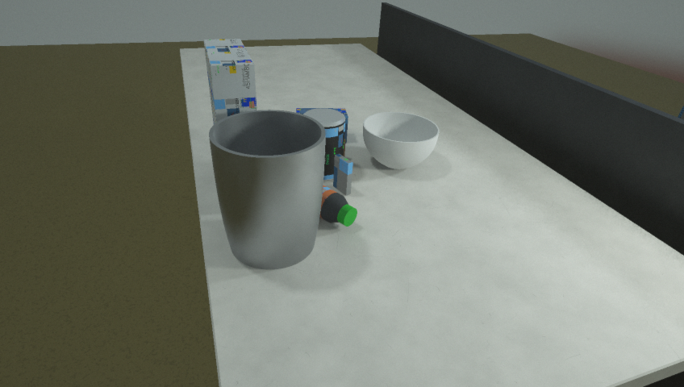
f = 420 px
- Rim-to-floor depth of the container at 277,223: 16.7 cm
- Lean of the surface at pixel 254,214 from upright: 3°
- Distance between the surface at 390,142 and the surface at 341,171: 10.3 cm
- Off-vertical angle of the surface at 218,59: 90°
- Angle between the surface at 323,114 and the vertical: 90°
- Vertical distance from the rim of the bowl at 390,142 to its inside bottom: 6.9 cm
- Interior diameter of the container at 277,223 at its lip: 12.8 cm
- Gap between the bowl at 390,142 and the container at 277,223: 18.9 cm
